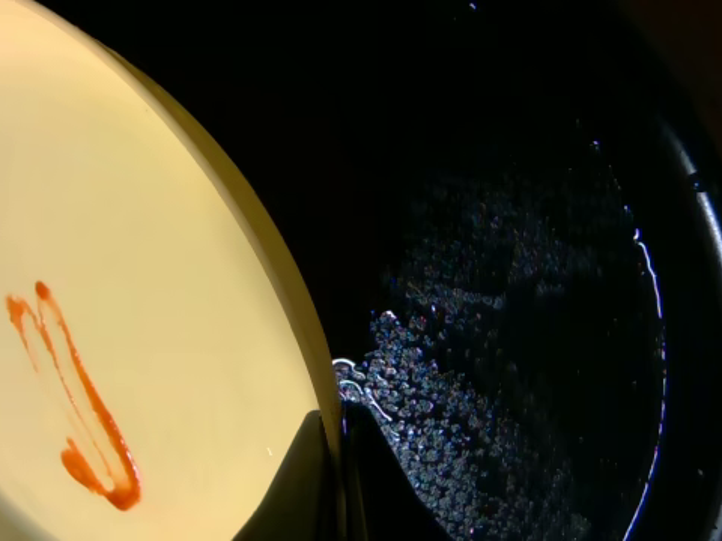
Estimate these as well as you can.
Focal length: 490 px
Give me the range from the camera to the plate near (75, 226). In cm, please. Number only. 12.6
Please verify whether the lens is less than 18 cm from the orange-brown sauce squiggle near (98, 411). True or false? True
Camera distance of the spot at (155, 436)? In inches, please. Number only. 5.3
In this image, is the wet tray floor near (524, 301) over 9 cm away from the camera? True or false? True
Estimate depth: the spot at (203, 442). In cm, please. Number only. 12.7
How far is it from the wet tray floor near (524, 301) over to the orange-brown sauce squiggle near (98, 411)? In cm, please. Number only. 13.3
